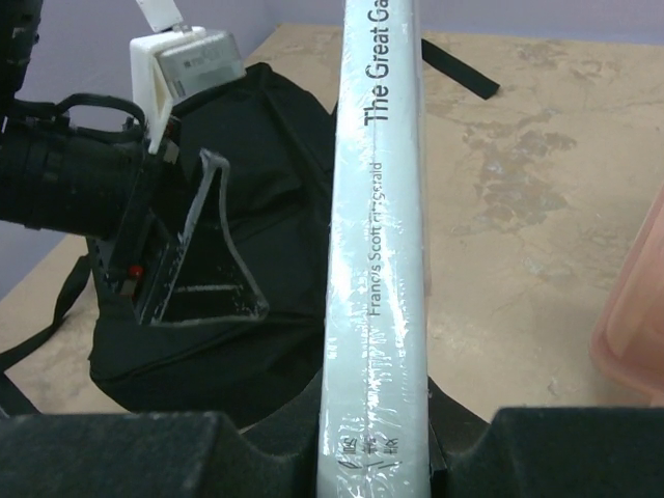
[request] How far away does pixel (465,51) sit from the point where this was shot, in centimetres?
[reply] 62.1 centimeters
[request] Estimate the camera's range to pixel (431,71). [centimetres]
[reply] 62.0 centimeters
[request] Pick the farther one: pixel (587,277) or pixel (73,404).
[reply] pixel (73,404)
[request] How far do you reckon pixel (140,64) is from pixel (465,51), in centimetres?
[reply] 50.9 centimeters
